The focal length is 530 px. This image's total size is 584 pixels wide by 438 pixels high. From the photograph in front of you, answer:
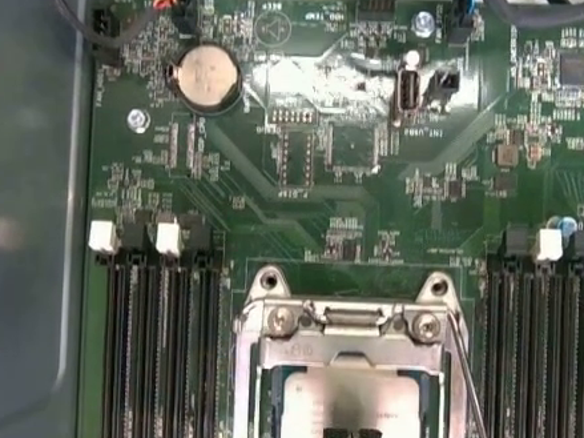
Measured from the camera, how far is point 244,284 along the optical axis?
0.574 ft

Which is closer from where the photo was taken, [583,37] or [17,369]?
[17,369]

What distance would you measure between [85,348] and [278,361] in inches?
2.55

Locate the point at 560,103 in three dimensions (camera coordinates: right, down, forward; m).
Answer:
(0.090, -0.039, 0.173)

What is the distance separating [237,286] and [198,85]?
0.219ft

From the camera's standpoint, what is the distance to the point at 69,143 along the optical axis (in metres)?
0.175

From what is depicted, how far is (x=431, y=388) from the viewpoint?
0.163 meters

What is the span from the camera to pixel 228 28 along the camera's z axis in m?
0.183

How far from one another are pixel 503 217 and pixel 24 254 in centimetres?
14.6

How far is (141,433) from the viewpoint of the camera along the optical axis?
17.2 cm

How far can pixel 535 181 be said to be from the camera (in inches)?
6.74

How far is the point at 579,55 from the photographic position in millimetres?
173

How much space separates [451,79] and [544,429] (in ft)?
0.381

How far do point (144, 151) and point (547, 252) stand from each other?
132 mm

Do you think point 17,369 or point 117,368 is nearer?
point 17,369

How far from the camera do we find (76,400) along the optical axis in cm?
17.6

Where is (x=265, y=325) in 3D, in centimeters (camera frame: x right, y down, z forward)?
(-0.8, 3.4, 16.8)

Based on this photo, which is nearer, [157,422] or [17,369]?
[17,369]

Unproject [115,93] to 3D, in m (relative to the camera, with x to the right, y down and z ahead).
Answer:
(-0.060, -0.042, 0.184)

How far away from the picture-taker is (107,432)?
173mm

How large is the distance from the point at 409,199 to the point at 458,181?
0.68 inches
